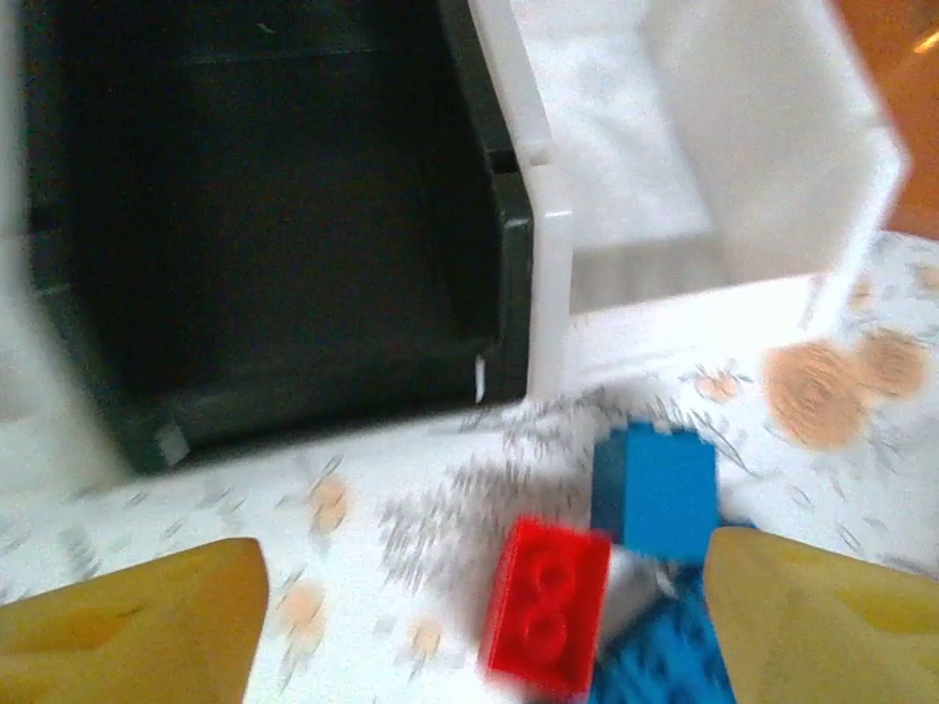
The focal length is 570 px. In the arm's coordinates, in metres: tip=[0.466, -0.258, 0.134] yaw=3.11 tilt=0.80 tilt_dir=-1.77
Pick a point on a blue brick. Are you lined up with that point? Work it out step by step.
Blue brick: pixel (656, 489)
Going straight down, the gripper lands at: (430, 558)
Gap right in the image ~ 0.068 m
Gap up in the image ~ 0.020 m
Image right, in the arm's axes = (cos(yaw), sin(yaw)) = (cos(3.11), sin(3.11)) = (-1.000, 0.032)
Image up, in the arm's axes = (-sin(yaw), cos(yaw)) = (-0.032, -1.000)
Move = gap right * image right + gap up * image up = 0.068 * (-1.000, 0.032) + 0.020 * (-0.032, -1.000) = (-0.069, -0.018) m
Goal = tip + move = (0.466, -0.258) + (-0.069, -0.018) = (0.397, -0.276) m
Length of the move = sqrt((-0.069)**2 + (-0.018)**2) = 0.071 m
Lined up (within 0.02 m)? 0.071 >= 0.02, so no
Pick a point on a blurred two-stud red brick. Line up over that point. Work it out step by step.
Blurred two-stud red brick: pixel (550, 602)
Going straight down, the gripper lands at: (430, 558)
Gap right in the image ~ 0.036 m
Gap up in the image ~ -0.013 m
Image right, in the arm's axes = (cos(yaw), sin(yaw)) = (cos(3.11), sin(3.11)) = (-1.000, 0.032)
Image up, in the arm's axes = (-sin(yaw), cos(yaw)) = (-0.032, -1.000)
Move = gap right * image right + gap up * image up = 0.036 * (-1.000, 0.032) + (-0.013) * (-0.032, -1.000) = (-0.036, 0.014) m
Goal = tip + move = (0.466, -0.258) + (-0.036, 0.014) = (0.430, -0.244) m
Length of the move = sqrt((-0.036)**2 + 0.014**2) = 0.039 m
Already lined up (within 0.02 m)? 0.039 >= 0.02, so no
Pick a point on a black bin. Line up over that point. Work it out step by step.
Black bin: pixel (280, 220)
Going straight down, the gripper lands at: (430, 558)
Gap right in the image ~ -0.060 m
Gap up in the image ~ 0.123 m
Image right, in the arm's axes = (cos(yaw), sin(yaw)) = (cos(3.11), sin(3.11)) = (-1.000, 0.032)
Image up, in the arm's axes = (-sin(yaw), cos(yaw)) = (-0.032, -1.000)
Move = gap right * image right + gap up * image up = -0.060 * (-1.000, 0.032) + 0.123 * (-0.032, -1.000) = (0.056, -0.125) m
Goal = tip + move = (0.466, -0.258) + (0.056, -0.125) = (0.522, -0.383) m
Length of the move = sqrt(0.056**2 + (-0.125)**2) = 0.137 m
Already lined up (within 0.02 m)? 0.137 >= 0.02, so no
